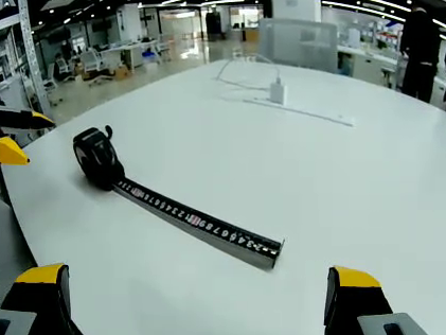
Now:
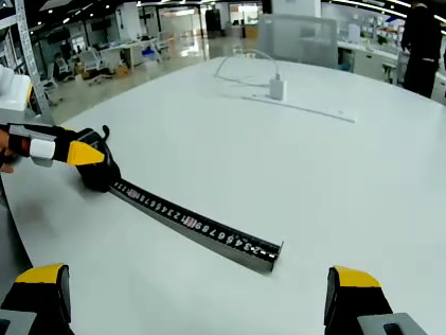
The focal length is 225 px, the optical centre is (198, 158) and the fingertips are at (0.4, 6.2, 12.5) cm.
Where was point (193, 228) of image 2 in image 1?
[197, 226]
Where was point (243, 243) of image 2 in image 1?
[245, 240]
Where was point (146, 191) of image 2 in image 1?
[150, 190]
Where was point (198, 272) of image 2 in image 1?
[202, 269]
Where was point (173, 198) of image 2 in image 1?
[176, 197]
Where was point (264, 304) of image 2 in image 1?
[265, 300]
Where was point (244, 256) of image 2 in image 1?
[246, 252]
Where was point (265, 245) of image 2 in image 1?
[267, 243]
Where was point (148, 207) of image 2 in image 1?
[153, 205]
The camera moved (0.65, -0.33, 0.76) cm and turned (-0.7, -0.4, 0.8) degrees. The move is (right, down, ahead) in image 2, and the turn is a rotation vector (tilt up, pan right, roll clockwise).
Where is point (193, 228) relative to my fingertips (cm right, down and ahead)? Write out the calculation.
Same point in image 1: (197, 226)
Lens distortion: small
Corrected for the turn = (197, 226) rotated by (0.7, 0.4, -0.8) degrees = (199, 223)
Parallax in x = 199 - 193 = 6 px, too small to triangulate
Estimated depth ~ 23.7 cm
Right of the camera ~ -0.6 cm
Down from the camera ~ 7.7 cm
From the fingertips = (right, down, depth) - fingertips = (-0.6, 7.7, 23.7) - (0.4, 6.2, 12.5) = (-1.0, 1.5, 11.2) cm
Between the fingers? no
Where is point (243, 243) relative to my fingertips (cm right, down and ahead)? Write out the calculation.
Same point in image 1: (245, 240)
Lens distortion: small
Corrected for the turn = (245, 240) rotated by (0.7, 0.4, -0.8) degrees = (248, 236)
Parallax in y = 236 - 243 = -7 px, too small to triangulate
Estimated depth ~ 21.1 cm
Right of the camera ~ 4.5 cm
Down from the camera ~ 8.5 cm
From the fingertips = (right, down, depth) - fingertips = (4.5, 8.5, 21.1) - (0.4, 6.2, 12.5) = (4.1, 2.3, 8.6) cm
Between the fingers? no
